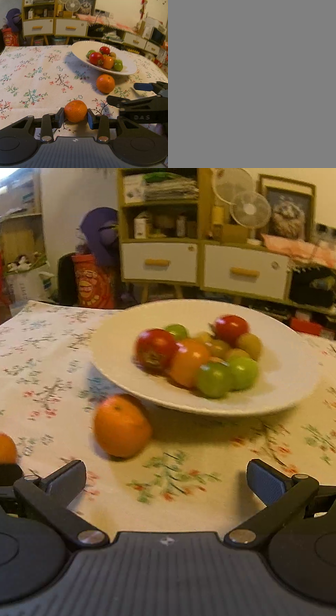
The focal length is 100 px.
Query: Judge whether the table stand drawer cabinets located at [55, 27] lies more than 200 cm away from the camera. True or false?
Result: False
Query: Is the white plate located at [127, 70] nearer than 20 cm to the camera or not? True or false?
Result: False
Query: Does the flowered tablecloth located at [26, 80] lie farther from the camera than the spot at [73, 34]? True or false?
Result: False
Query: Could you work out the distance between the small orange mandarin located at [75, 111] and the flowered tablecloth located at [26, 80] (cm)?
Result: 15.1
Query: The small orange mandarin located at [75, 111]: less than 7 cm from camera? True or false?
Result: False
